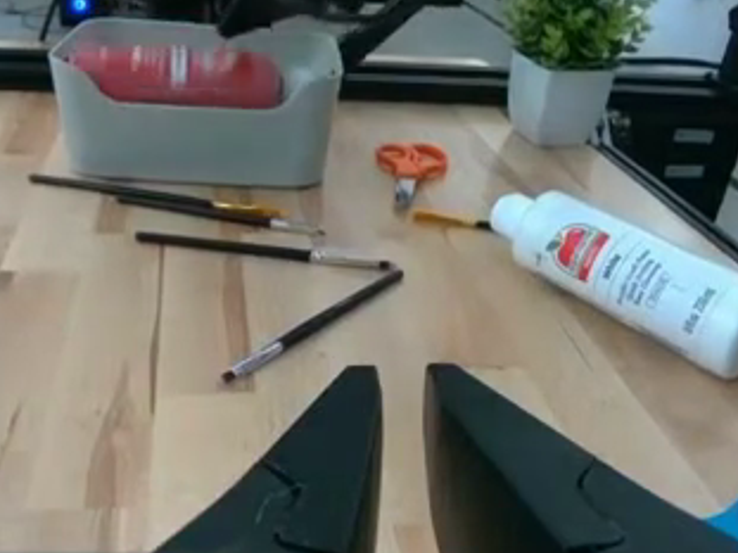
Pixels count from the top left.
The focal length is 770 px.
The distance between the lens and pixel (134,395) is 317mm.
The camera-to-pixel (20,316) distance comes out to 356mm.
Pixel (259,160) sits 492mm from the camera.
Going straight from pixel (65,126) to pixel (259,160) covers 127mm.
